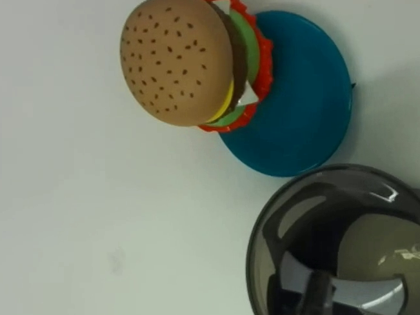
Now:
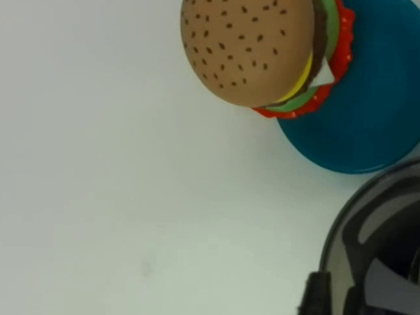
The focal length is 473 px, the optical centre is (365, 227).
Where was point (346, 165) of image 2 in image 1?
[277, 170]
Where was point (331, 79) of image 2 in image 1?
[255, 98]
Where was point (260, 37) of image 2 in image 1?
[185, 71]
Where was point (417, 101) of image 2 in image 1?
[333, 113]
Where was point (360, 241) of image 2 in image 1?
[280, 236]
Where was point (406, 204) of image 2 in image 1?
[310, 207]
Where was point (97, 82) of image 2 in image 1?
[58, 101]
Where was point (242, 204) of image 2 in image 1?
[194, 205]
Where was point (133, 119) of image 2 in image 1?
[92, 133]
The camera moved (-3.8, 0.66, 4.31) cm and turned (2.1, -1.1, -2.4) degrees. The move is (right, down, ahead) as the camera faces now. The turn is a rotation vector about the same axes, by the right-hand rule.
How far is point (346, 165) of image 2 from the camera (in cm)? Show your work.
In image 1: (277, 170)
Lens distortion: small
With the camera's turn undone = (277, 170) rotated by (-2.1, 1.1, 2.4) degrees = (289, 184)
Parallax in x = 289 - 346 = -57 px
Pixels from centre = 289 - 365 = -76 px
Depth = (focal length × move right - pixels from centre × move ahead) / parallax = (473 × (-3.8) - (-76) × 4.31) / (-57) = (-1797.4 - (-327.56)) / (-57) = -1469.84 / (-57) = 25.8 cm
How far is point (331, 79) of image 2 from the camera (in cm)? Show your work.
In image 1: (255, 98)
Lens distortion: small
With the camera's turn undone = (255, 98) rotated by (-2.1, 1.1, 2.4) degrees = (271, 113)
Parallax in x = 271 - 331 = -60 px
Pixels from centre = 271 - 365 = -94 px
Depth = (focal length × move right - pixels from centre × move ahead) / parallax = (473 × (-3.8) - (-94) × 4.31) / (-60) = (-1797.4 - (-405.14)) / (-60) = -1392.26 / (-60) = 23.2 cm
